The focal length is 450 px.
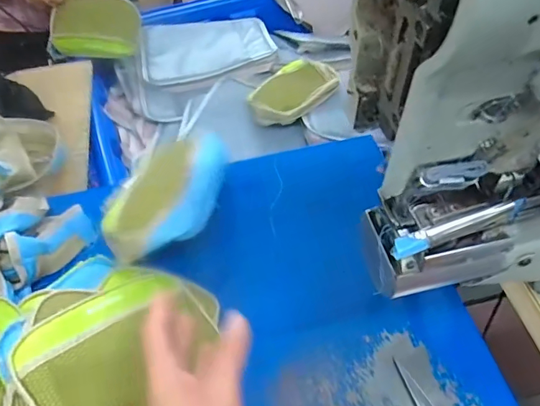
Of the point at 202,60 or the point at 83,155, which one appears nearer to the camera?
the point at 83,155

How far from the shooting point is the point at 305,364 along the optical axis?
508 millimetres

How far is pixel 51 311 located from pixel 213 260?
0.664 ft

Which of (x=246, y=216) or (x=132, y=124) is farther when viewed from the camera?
(x=132, y=124)

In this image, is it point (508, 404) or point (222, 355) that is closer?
point (222, 355)

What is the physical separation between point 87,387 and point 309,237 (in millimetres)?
329

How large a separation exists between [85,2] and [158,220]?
2.421ft

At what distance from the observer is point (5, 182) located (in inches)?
24.33

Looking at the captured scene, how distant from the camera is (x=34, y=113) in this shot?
0.780 metres

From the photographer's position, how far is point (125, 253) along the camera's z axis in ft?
1.731

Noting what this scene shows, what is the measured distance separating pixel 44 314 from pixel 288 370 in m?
0.259

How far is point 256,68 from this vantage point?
1.026 metres

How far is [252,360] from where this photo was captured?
0.505 m

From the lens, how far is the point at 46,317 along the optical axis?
436mm

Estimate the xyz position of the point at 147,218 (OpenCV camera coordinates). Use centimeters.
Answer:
(-14.4, 1.8, 53.6)

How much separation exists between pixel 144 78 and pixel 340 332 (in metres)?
0.732

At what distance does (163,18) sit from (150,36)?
107mm

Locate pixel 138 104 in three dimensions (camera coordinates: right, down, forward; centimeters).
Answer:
(-29.1, -21.8, 100.4)

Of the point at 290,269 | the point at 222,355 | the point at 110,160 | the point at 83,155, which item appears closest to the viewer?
the point at 222,355

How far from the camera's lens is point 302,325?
0.540 m

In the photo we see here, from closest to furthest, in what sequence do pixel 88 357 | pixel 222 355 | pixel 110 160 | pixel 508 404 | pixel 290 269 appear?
pixel 222 355 → pixel 88 357 → pixel 508 404 → pixel 290 269 → pixel 110 160

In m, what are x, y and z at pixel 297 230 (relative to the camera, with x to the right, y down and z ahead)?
(0.038, 0.038, 0.622)

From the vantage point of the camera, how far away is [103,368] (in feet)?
1.311
